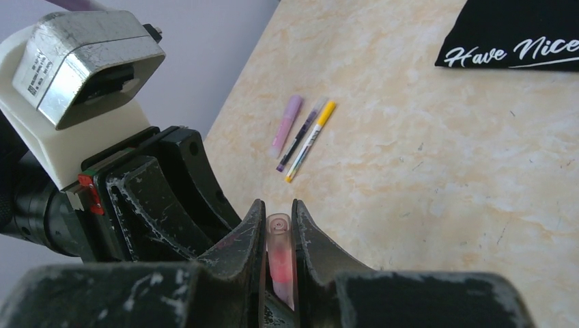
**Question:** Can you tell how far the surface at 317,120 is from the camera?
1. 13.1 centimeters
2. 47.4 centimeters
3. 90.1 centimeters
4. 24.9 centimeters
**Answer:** 2

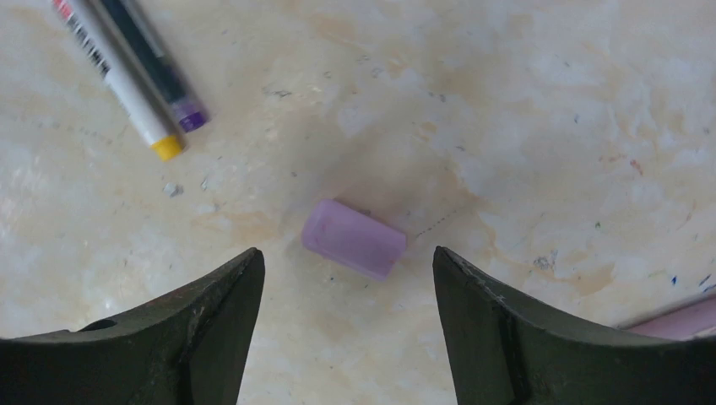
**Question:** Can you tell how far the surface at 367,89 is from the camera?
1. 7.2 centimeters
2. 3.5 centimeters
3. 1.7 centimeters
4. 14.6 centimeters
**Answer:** 4

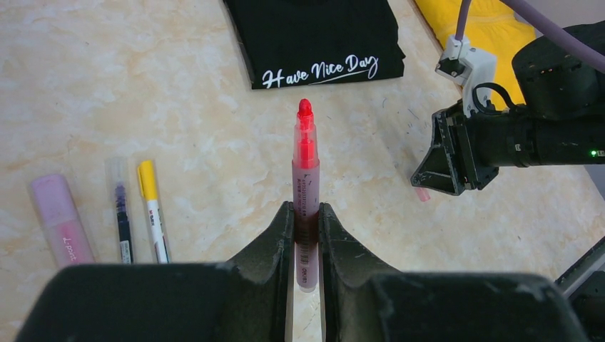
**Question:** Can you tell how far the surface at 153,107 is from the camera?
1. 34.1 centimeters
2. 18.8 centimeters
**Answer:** 1

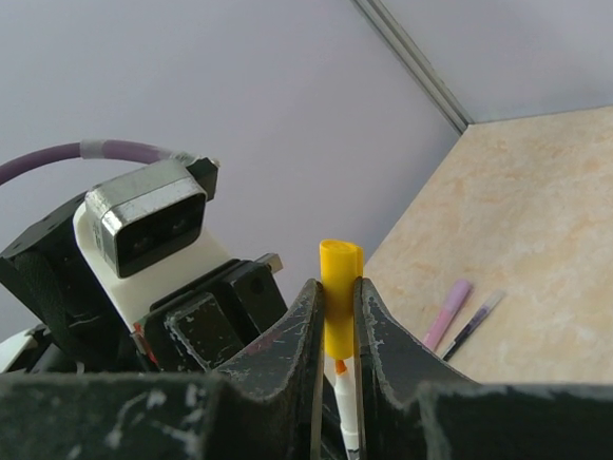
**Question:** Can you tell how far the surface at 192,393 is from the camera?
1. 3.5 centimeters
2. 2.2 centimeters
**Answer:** 1

